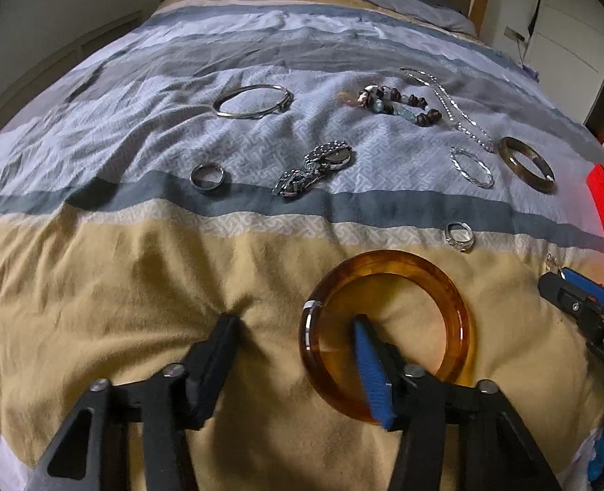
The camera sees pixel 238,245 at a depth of 12cm.
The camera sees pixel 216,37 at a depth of 34cm.
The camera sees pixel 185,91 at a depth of 20cm.
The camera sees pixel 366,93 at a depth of 20cm.
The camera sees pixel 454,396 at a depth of 6cm.
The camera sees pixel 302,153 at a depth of 16cm.
